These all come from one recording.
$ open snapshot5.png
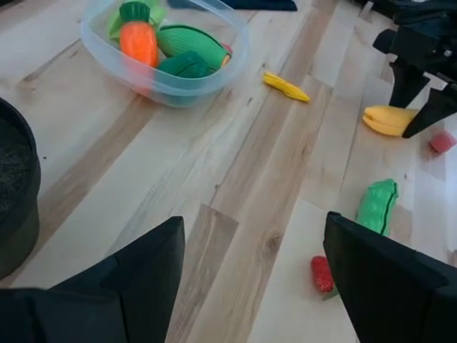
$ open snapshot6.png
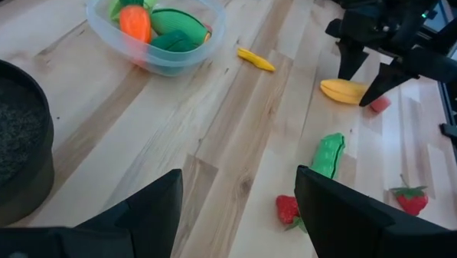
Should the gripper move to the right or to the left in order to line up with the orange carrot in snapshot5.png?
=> left
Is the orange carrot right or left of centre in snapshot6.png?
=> left
